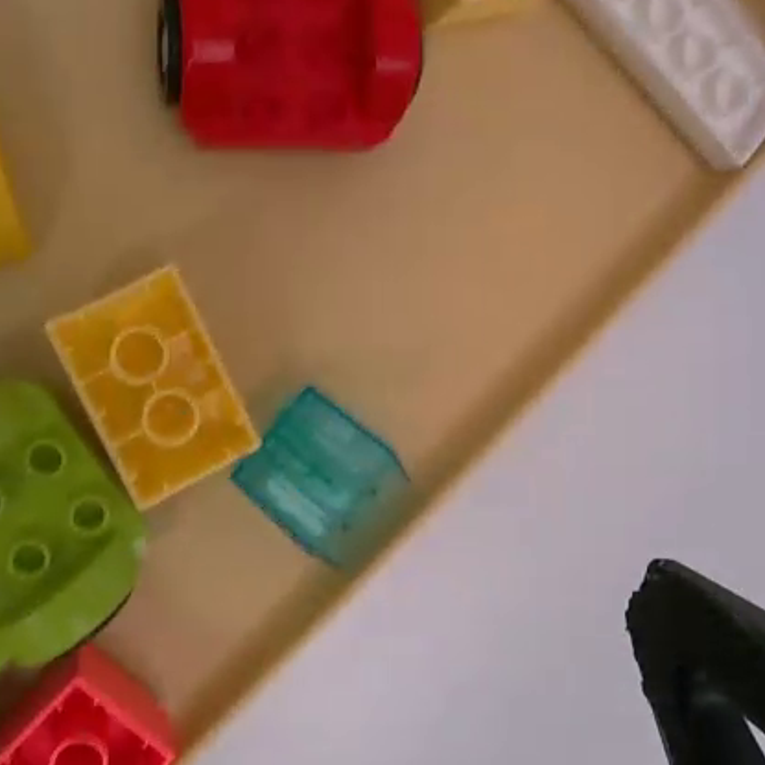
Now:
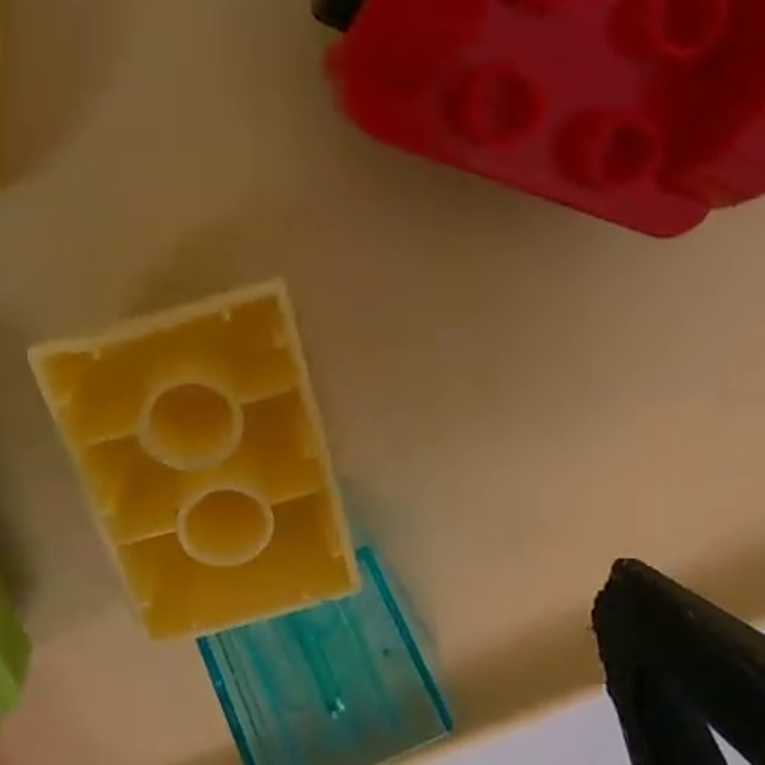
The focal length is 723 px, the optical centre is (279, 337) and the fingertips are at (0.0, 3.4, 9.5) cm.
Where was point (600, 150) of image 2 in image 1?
[322, 112]
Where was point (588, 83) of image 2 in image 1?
[302, 86]
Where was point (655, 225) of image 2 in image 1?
[366, 143]
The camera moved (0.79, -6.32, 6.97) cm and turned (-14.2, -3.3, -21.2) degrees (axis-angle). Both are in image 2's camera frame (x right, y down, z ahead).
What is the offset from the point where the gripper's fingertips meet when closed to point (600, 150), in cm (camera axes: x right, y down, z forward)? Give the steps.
Match in image 1: (322, 112)
Lens distortion: small
Corrected for the turn = (322, 112) rotated by (14.2, 3.3, 21.2) degrees = (495, -60)
Parallax in y = -60 - 150 = -210 px
Pixels from centre = -60 - 337 = -397 px
Depth = (focal length * move down - pixels from centre * move ahead) / parallax = (723 * (-6.32) - (-397) * 6.97) / (-210) = (-4569.36 - (-2767.09)) / (-210) = -1802.27 / (-210) = 8.6 cm
Right of the camera = (x - centre x) * depth / focal length = (600 - 279) * 8.6 / 723 = 3.8 cm
Down from the camera = (y - centre y) * depth / focal length = (150 - 337) * 8.6 / 723 = -2.2 cm
From the fingertips = (right, down, depth) - fingertips = (3.8, -2.2, 8.6) - (0.0, 3.4, 9.5) = (3.8, -5.6, -0.9) cm
Between the fingers? no
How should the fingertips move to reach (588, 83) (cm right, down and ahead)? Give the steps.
Match in image 1: (302, 86)
Lens distortion: small
Corrected for the turn = (302, 86) rotated by (14.2, 3.3, 21.2) degrees = (486, -99)
Parallax in y = -99 - 83 = -182 px
Pixels from centre = -99 - 337 = -436 px
Depth = (focal length * move down - pixels from centre * move ahead) / parallax = (723 * (-6.32) - (-436) * 6.97) / (-182) = (-4569.36 - (-3038.92)) / (-182) = -1530.44 / (-182) = 8.4 cm
Right of the camera = (x - centre x) * depth / focal length = (588 - 279) * 8.4 / 723 = 3.6 cm
Down from the camera = (y - centre y) * depth / focal length = (83 - 337) * 8.4 / 723 = -3.0 cm
From the fingertips = (right, down, depth) - fingertips = (3.6, -3.0, 8.4) - (0.0, 3.4, 9.5) = (3.6, -6.4, -1.1) cm
Between the fingers? no
